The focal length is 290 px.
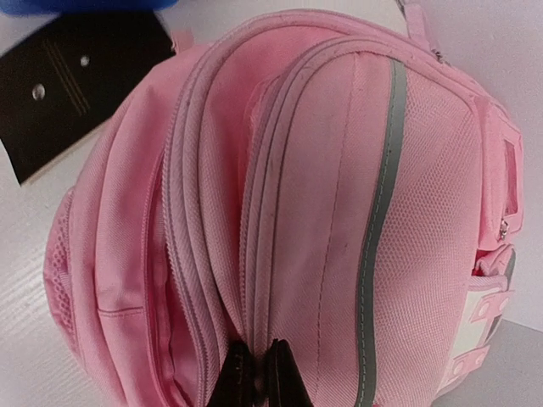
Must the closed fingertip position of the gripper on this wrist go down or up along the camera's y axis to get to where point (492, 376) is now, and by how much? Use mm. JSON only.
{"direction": "down", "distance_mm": 268}

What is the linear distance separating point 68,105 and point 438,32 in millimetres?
453

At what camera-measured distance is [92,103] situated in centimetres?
18.4

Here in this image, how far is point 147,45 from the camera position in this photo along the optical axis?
0.643ft

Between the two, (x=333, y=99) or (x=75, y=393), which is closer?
(x=333, y=99)

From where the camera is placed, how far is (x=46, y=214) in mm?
177

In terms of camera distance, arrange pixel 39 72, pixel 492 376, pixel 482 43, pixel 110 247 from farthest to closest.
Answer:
pixel 492 376
pixel 482 43
pixel 39 72
pixel 110 247

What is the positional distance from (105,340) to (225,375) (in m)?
0.096

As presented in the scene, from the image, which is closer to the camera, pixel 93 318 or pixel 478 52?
pixel 93 318

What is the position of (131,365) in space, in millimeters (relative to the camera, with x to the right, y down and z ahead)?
(-70, 84, 126)

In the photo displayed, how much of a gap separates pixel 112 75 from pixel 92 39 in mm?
39

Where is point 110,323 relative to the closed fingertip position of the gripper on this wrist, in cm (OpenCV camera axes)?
(-8.0, 0.9, 3.1)

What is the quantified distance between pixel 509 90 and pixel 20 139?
1.742 ft

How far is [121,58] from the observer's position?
0.189 metres

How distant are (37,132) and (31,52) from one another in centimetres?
7.0

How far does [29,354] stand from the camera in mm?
168

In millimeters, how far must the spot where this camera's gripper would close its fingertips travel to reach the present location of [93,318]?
99

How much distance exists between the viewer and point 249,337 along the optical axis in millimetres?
85

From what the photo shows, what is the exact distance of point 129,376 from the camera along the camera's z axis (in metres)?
0.126

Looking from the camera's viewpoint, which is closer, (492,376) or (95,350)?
(95,350)

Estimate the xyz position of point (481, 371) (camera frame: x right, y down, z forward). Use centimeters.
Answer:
(40.8, 31.7, 38.3)

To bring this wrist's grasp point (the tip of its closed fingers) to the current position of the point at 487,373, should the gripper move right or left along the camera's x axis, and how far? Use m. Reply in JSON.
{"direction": "right", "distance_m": 0.414}

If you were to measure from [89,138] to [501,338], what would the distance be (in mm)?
726

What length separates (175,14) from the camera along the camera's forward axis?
0.666 feet

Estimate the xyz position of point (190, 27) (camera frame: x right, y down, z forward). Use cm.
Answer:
(-6.3, -14.8, 20.9)

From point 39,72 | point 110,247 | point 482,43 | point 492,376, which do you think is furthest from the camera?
point 492,376

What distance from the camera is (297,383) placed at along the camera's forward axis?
0.228 ft
